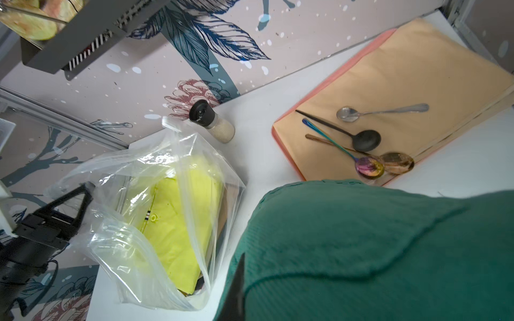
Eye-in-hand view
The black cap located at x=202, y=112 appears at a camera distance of 0.467 m.
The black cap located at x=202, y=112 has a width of 0.069 m.
